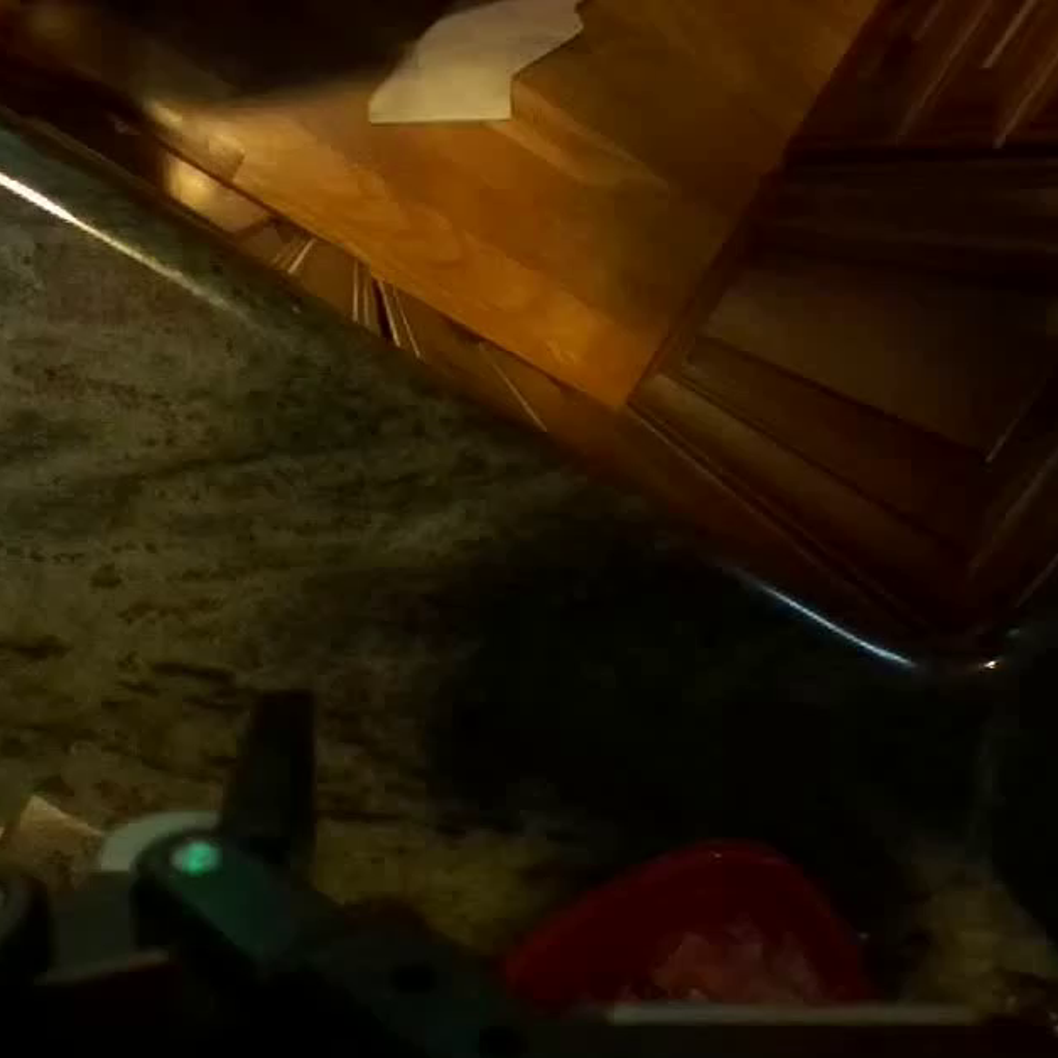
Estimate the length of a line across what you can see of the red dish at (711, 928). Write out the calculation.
Real span ≈ 13.3 cm
Edges: (534, 926), (845, 920)
Span in the image = √((845 - 534)² + (926 - 920)²) = 311 px
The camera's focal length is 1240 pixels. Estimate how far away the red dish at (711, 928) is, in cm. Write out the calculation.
Depth = focal length × real span / span in the image = 1240 × 13.3 / 311 = 53.0 cm
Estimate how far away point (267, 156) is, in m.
1.30
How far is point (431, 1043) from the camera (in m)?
0.08
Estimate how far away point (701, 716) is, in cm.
51.0
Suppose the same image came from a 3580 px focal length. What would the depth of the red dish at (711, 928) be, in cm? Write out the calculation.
Depth = focal length × real span / span in the image = 3580 × 13.3 / 311 = 153.1 cm
